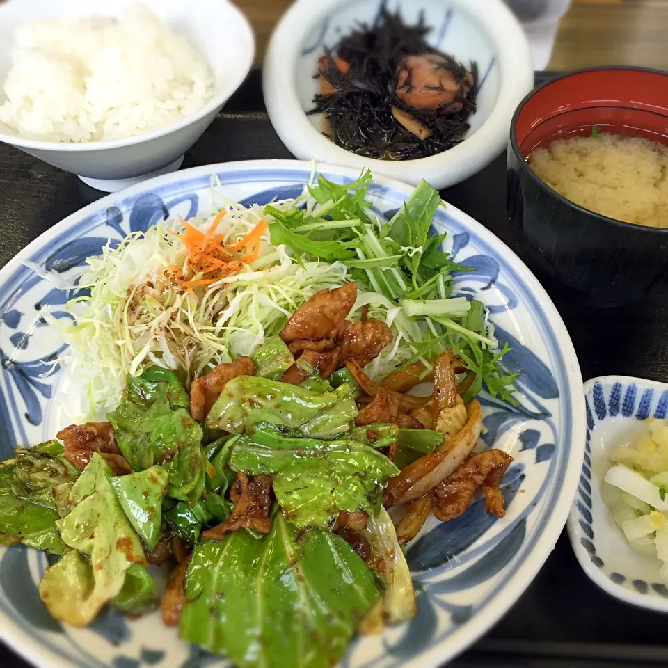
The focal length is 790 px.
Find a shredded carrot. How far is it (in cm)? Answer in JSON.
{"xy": [216, 251], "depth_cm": 34.9}
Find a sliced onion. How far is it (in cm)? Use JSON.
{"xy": [435, 461], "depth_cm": 29.5}
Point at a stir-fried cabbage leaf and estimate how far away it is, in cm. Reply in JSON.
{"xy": [276, 598], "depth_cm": 27.0}
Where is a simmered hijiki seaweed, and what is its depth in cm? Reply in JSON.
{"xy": [394, 91], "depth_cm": 44.0}
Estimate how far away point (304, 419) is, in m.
0.297
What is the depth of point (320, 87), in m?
0.448
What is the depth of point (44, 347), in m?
0.343
